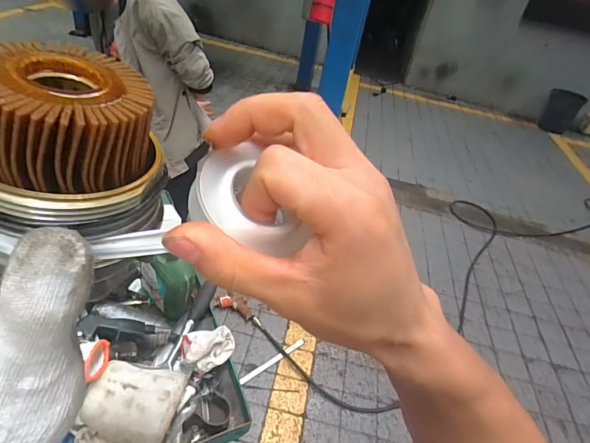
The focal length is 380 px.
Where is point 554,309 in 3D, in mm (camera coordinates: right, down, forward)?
(1582, 539, 2342)

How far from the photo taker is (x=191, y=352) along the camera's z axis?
27.33 inches

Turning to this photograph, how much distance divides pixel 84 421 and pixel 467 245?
265.7 centimetres

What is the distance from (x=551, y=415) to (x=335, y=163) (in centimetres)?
219.9

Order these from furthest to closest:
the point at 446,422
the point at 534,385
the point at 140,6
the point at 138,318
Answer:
the point at 534,385 > the point at 140,6 > the point at 138,318 > the point at 446,422

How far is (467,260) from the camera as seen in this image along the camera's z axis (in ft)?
8.380

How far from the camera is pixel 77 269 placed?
14.6 cm

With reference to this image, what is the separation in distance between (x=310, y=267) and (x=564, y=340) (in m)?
2.593

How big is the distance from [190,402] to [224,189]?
2.043 feet

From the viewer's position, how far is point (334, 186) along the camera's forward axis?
0.545ft

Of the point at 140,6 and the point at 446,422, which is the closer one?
the point at 446,422

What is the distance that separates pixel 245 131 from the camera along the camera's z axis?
0.187 meters

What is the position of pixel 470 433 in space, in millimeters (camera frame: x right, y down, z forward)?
(116, 140, 253)

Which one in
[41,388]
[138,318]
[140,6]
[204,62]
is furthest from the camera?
[204,62]

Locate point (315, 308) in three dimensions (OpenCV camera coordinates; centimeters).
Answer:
(0.9, 4.0, 17.7)

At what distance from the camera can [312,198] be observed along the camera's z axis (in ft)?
0.536

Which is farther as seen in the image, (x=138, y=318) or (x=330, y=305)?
(x=138, y=318)

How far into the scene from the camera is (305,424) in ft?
5.194

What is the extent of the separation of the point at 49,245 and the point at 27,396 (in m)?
0.071

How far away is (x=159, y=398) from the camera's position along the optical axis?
1.841 ft

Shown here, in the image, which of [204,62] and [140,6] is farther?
[204,62]

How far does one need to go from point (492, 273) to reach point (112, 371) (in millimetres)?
2487

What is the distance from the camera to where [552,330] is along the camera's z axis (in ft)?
7.203
